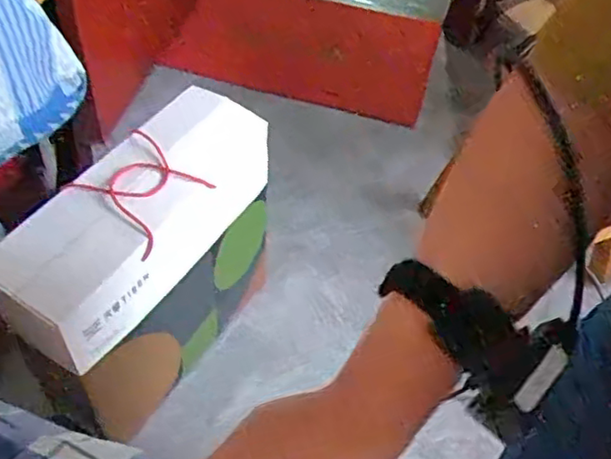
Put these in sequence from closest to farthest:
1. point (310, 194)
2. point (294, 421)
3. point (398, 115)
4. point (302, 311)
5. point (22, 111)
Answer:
point (294, 421)
point (22, 111)
point (302, 311)
point (310, 194)
point (398, 115)

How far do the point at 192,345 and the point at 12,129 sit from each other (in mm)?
496

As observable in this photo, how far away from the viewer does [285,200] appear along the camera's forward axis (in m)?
1.428

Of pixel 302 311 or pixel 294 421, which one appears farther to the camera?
pixel 302 311

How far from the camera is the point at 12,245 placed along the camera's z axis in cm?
83.6

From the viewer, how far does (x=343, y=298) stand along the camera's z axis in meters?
1.340

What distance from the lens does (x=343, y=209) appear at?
4.720ft

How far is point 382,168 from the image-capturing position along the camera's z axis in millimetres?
1486

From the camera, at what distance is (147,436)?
1094 mm

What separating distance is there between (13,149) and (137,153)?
0.938ft

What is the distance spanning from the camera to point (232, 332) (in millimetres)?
1250

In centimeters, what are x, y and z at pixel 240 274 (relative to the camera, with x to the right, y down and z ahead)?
(-13.0, 9.1, 130.4)

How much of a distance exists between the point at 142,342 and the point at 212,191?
371mm

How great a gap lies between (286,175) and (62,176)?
0.466m

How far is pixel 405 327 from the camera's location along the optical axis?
1.203 ft

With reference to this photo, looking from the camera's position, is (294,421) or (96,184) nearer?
(294,421)

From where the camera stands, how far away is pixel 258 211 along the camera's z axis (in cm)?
135.5

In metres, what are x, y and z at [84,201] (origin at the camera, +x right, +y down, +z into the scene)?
(-0.302, -0.038, 0.886)

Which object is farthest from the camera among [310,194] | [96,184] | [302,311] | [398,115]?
[398,115]

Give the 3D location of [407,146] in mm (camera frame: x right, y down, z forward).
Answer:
(236, -193, 1512)

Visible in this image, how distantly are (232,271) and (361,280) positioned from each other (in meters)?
0.275

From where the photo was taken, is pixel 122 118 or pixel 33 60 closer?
pixel 33 60

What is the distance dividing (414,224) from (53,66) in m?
0.805
